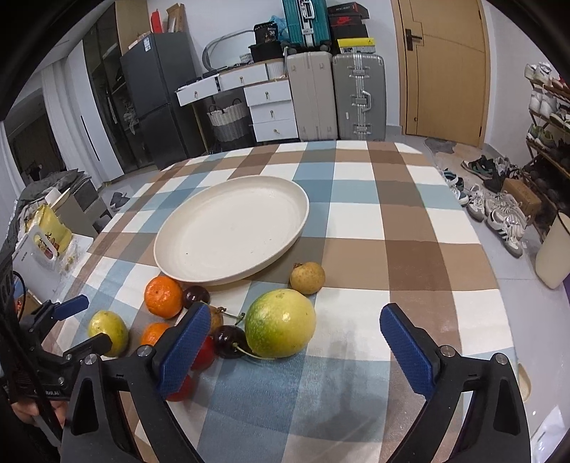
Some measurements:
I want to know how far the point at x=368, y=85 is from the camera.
1592 mm

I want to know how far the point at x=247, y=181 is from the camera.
353 mm

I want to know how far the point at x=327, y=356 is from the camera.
166 mm

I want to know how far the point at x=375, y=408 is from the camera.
126 mm

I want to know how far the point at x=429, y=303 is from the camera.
180 mm

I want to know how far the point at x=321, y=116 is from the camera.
1954 mm

